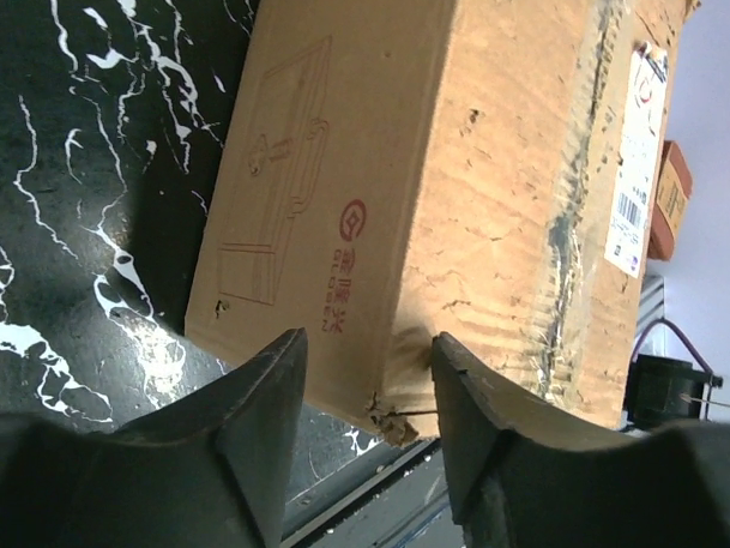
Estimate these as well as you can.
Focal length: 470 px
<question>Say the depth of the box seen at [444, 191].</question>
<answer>Looks like 14.9 cm.</answer>
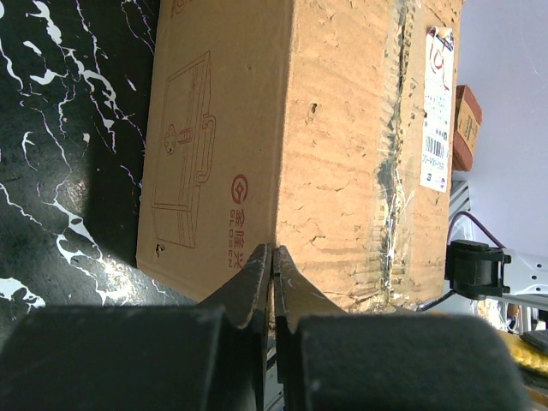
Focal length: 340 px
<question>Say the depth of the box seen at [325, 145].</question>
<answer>Looks like 16.4 cm.</answer>
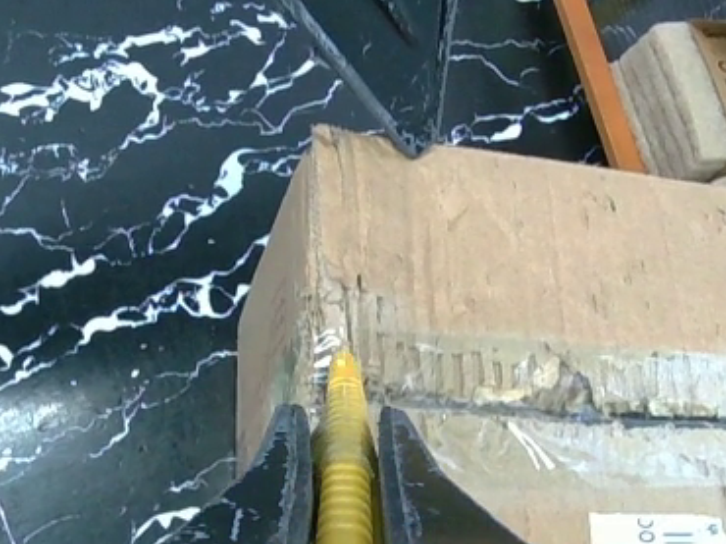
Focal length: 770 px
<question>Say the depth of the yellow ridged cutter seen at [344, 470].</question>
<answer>Looks like 12.2 cm.</answer>
